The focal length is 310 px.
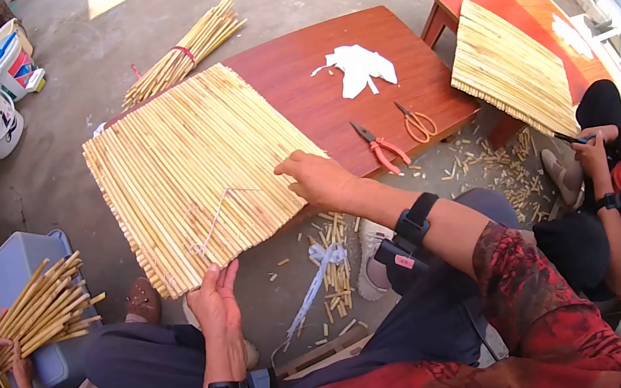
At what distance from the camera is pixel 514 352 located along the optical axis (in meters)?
0.198

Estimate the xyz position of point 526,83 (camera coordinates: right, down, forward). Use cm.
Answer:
(61.6, -31.1, 66.2)

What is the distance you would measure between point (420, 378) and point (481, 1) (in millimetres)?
1128

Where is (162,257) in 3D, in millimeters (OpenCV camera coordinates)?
(-229, 98, 427)

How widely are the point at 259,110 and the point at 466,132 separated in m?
0.686

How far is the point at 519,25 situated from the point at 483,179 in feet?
1.964

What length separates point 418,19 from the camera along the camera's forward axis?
1105 millimetres

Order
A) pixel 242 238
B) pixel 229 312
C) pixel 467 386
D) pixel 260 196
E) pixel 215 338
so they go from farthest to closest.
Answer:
pixel 260 196, pixel 242 238, pixel 229 312, pixel 215 338, pixel 467 386

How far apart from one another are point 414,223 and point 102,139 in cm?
62.4

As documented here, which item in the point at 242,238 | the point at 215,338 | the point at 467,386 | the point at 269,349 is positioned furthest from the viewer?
the point at 269,349

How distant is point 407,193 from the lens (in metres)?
0.357

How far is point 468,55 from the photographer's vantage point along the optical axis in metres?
0.674

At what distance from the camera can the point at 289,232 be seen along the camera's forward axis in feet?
2.541

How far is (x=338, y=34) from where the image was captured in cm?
76.0

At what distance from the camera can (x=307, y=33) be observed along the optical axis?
0.762m

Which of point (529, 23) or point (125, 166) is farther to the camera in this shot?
point (529, 23)

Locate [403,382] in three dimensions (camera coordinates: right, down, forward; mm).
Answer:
(94, 180, 244)

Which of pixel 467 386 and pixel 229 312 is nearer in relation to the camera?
pixel 467 386

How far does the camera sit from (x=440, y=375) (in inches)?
8.58

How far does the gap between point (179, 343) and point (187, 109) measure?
0.474 metres

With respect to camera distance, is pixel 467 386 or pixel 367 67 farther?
pixel 367 67

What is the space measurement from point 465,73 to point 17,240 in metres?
1.315

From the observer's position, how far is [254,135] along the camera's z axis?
0.608 metres
